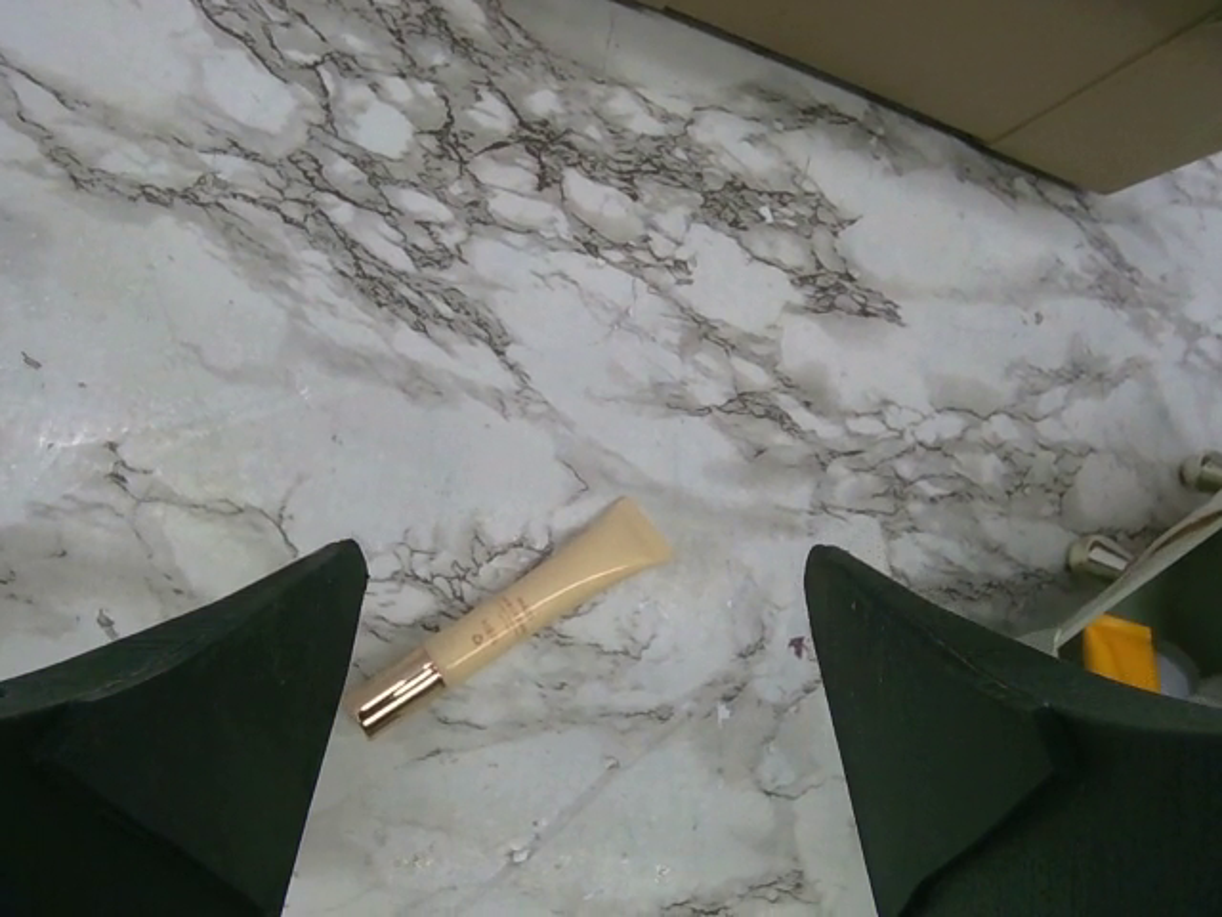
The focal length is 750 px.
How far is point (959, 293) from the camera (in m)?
0.395
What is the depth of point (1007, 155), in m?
0.411
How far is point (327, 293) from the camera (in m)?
0.263
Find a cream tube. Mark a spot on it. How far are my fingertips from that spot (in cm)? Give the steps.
Where the fingertips would meet: at (583, 562), depth ≈ 14.9 cm
Cream tube: at (621, 545), depth ≈ 28.4 cm
Ahead = object depth - fingertip depth = 28.4 - 14.9 = 13.5 cm
Right of the fingertips ≈ 0.8 cm
Down from the fingertips ≈ 1.0 cm
Total distance = √(ahead² + right² + down²) = √(13.5² + 0.8² + 1.0²) = 13.6 cm
